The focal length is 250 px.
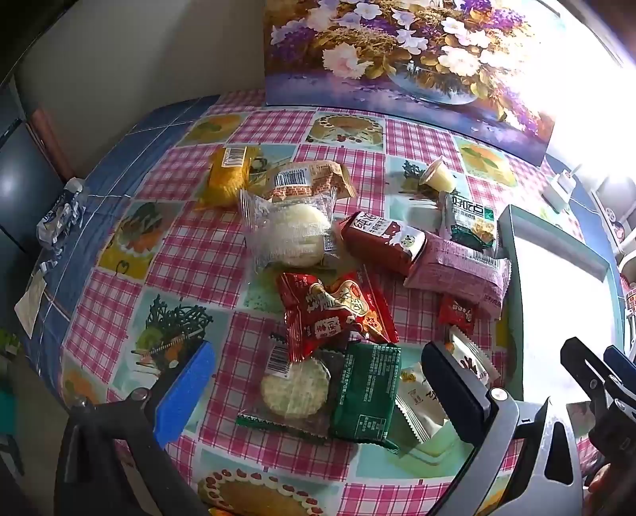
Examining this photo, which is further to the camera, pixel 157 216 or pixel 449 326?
pixel 157 216

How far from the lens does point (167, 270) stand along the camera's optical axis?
227mm

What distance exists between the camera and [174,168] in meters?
0.31

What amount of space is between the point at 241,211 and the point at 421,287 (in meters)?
0.17

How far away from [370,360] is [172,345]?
0.572 feet

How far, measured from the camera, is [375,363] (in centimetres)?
15.4

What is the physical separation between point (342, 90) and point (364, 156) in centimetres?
17.4

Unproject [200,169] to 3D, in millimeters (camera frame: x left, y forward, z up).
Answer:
(169, 302, 149)

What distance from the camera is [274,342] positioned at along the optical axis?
0.19 m

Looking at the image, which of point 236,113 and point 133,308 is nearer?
point 133,308

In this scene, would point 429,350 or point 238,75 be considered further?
point 238,75

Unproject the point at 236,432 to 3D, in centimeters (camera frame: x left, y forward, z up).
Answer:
(6.4, 15.5, -12.6)

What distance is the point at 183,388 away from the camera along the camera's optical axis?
0.234ft

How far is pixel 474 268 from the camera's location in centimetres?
17.6

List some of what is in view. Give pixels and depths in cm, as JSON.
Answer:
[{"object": "red packet", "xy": [334, 314], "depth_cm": 15.8}, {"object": "round cracker pack", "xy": [296, 391], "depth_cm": 15.6}, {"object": "red carton", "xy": [382, 240], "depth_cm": 19.1}, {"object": "green packet", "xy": [364, 391], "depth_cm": 14.7}, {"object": "white bun", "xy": [294, 234], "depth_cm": 19.5}, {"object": "pink packet", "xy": [457, 270], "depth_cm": 18.0}]

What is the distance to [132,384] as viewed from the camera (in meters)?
0.17

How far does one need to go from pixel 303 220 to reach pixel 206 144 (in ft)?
0.91

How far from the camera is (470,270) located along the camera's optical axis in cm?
17.6
